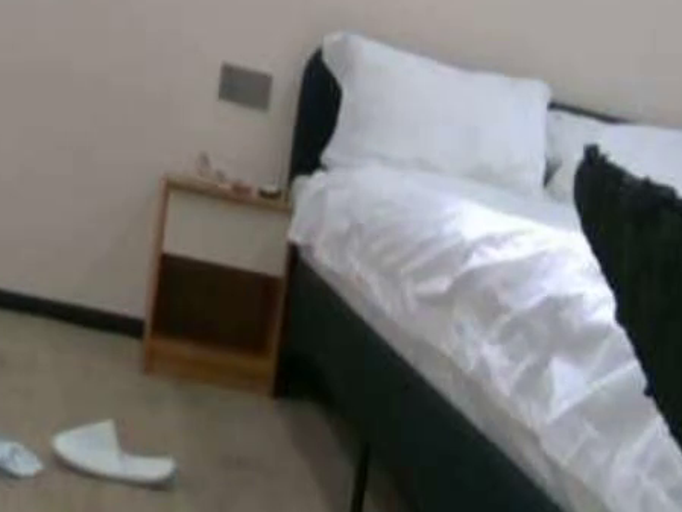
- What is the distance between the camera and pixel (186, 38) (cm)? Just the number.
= 241.6
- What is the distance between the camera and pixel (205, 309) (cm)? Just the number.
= 225.6
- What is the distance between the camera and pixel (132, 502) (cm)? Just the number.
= 147.1
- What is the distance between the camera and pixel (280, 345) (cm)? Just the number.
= 230.6
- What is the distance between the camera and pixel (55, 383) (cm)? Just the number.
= 191.3
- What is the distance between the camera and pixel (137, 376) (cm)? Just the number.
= 213.3
